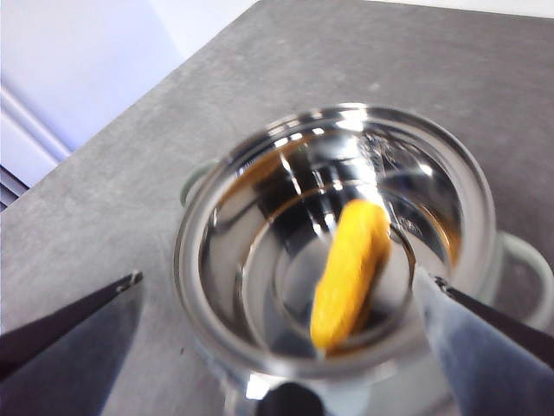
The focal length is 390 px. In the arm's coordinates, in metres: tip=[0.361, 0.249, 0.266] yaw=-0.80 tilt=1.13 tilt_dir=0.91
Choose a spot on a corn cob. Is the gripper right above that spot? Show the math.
Corn cob: pixel (351, 273)
Spot straight below the gripper: (339, 393)
Offset right in the image ≈ 0.012 m
Offset up in the image ≈ 0.098 m
Image right, in the arm's axes = (cos(yaw), sin(yaw)) = (cos(-0.80), sin(-0.80)) = (0.697, -0.717)
Image up, in the arm's axes = (-sin(yaw), cos(yaw)) = (0.717, 0.697)
Move = offset right · image right + offset up · image up = 0.012 · (0.697, -0.717) + 0.098 · (0.717, 0.697) = (0.079, 0.060) m
Goal = tip + move = (0.361, 0.249) + (0.079, 0.060) = (0.440, 0.309) m
Distance to move = √(0.079² + 0.060²) = 0.099 m
Lined up (within 0.02 m)? 0.099 ≥ 0.02, so no
